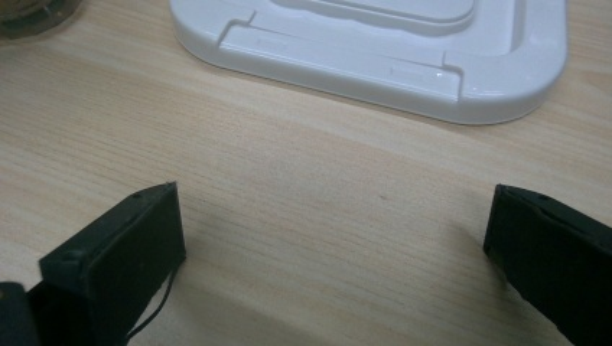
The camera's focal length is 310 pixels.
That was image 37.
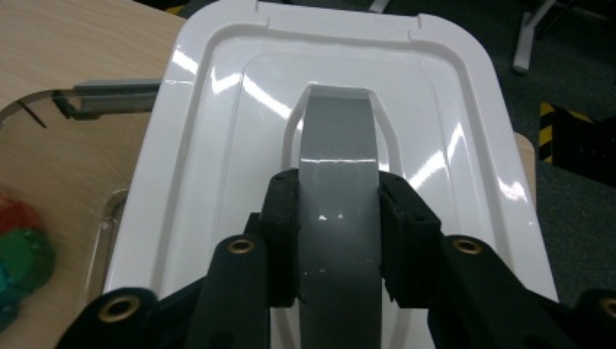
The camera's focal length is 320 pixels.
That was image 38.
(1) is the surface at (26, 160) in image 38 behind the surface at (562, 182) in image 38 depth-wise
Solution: No
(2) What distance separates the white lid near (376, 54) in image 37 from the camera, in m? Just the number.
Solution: 0.122
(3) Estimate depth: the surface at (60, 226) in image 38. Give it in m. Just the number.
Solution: 0.309
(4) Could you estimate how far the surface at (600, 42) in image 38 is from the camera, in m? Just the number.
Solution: 1.706
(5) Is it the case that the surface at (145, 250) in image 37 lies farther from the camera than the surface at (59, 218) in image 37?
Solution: No
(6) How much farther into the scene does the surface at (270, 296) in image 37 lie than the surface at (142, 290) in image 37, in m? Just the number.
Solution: 0.024
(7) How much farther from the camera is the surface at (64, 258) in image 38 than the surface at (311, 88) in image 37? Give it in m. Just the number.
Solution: 0.174
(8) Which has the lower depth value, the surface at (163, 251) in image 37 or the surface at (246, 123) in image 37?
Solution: surface at (163, 251) in image 37
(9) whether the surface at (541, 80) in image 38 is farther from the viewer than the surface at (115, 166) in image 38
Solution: Yes
